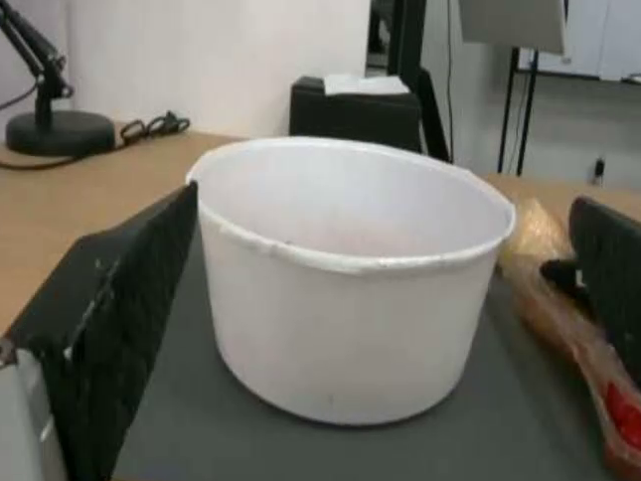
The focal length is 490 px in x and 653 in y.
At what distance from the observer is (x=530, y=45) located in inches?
70.52

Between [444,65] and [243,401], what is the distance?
2872 mm

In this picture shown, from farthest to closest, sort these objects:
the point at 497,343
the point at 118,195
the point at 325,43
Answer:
the point at 325,43 → the point at 118,195 → the point at 497,343

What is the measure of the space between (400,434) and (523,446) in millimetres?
77

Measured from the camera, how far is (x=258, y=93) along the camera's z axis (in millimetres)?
863

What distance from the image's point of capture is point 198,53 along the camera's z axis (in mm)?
856

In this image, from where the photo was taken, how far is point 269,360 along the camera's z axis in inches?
11.44

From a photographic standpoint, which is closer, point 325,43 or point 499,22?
point 325,43

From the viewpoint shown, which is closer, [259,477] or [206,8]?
[259,477]

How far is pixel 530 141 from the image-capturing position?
2.935 meters

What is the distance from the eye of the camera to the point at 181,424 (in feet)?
0.969

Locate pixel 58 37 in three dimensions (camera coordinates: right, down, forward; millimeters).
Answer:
(-455, -265, 846)

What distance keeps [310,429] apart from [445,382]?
91mm

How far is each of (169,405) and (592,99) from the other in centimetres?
319.1

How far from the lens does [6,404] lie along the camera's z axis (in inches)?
2.87

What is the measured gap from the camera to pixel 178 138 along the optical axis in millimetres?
840

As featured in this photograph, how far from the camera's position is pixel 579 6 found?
2.625 m

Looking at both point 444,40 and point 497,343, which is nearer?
point 497,343

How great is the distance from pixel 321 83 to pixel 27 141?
0.422 m

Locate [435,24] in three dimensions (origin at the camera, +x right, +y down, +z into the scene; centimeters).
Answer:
(69.8, -98.2, 285.2)

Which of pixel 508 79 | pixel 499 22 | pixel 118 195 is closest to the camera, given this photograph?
pixel 118 195

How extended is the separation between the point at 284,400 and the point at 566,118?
3110 millimetres

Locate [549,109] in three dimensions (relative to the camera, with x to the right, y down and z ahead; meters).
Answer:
(1.422, -0.610, 2.908)
